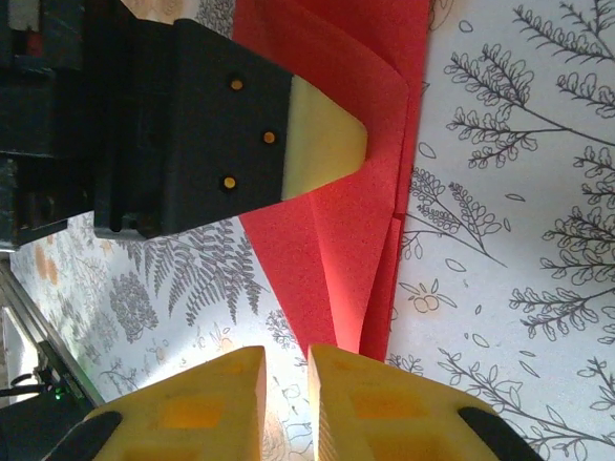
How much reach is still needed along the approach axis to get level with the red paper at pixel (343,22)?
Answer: About 3.5 inches.
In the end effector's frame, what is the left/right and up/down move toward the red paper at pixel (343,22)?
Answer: Right: 0.8 inches, up: 2.8 inches.
